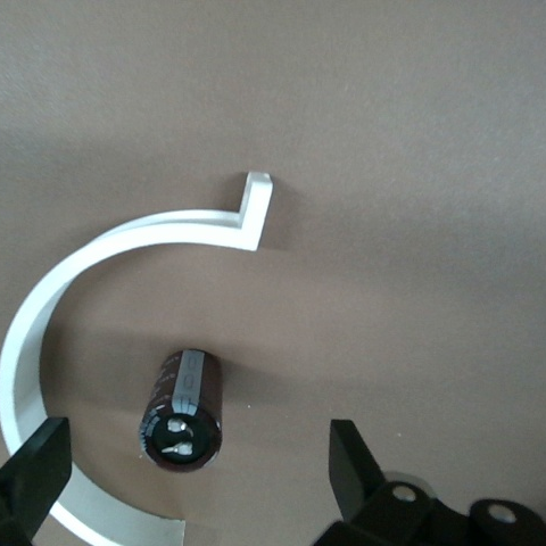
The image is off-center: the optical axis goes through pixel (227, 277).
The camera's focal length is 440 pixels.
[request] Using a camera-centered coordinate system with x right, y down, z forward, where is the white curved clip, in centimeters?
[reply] (-6.3, 10.6, 19.9)
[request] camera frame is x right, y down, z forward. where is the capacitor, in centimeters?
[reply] (-1.6, 5.4, 15.3)
